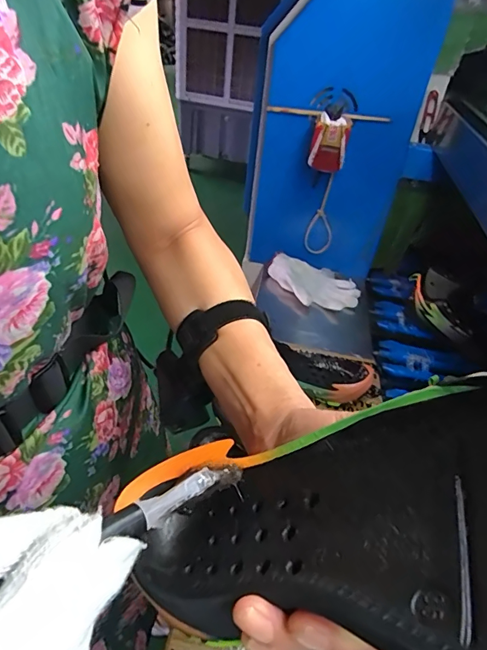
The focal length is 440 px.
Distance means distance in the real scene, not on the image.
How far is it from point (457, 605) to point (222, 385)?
0.191m

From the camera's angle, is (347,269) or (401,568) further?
(347,269)

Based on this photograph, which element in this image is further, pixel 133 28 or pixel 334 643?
pixel 133 28

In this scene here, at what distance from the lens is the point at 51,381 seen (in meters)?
0.305

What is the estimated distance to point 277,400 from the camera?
264 mm

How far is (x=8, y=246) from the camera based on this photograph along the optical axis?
0.186m

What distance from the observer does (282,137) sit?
0.853 meters

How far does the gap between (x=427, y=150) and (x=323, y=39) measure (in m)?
0.278

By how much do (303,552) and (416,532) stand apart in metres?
0.046

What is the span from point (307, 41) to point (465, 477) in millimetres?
829

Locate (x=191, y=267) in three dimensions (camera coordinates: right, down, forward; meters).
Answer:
(-0.041, -0.046, 0.349)

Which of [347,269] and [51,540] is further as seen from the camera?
[347,269]

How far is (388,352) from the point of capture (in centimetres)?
84.9

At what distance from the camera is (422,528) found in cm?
15.6

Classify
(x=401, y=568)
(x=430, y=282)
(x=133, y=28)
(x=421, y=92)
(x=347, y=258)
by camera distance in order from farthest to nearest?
(x=347, y=258) > (x=430, y=282) > (x=421, y=92) > (x=133, y=28) > (x=401, y=568)

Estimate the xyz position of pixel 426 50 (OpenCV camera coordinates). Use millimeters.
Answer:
(308, -462, 728)

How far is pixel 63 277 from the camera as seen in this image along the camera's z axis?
0.730 feet

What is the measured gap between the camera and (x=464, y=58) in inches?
30.69

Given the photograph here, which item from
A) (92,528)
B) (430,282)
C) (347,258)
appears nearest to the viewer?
(92,528)

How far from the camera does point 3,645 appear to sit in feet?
0.480

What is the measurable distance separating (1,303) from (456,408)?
196 mm

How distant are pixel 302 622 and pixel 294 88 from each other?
2.785 feet

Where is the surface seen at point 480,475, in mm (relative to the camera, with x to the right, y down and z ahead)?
(82, 52, 153)
